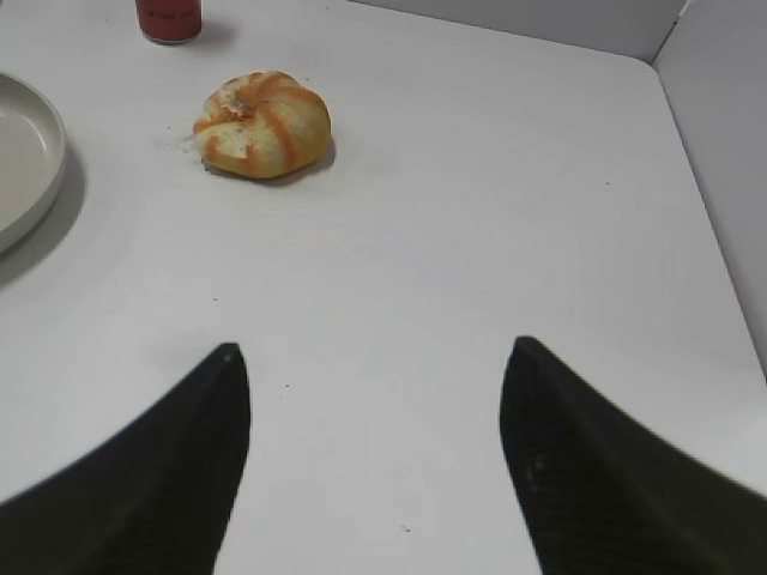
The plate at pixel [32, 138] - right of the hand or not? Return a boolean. false
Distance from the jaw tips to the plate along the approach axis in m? 0.307 metres
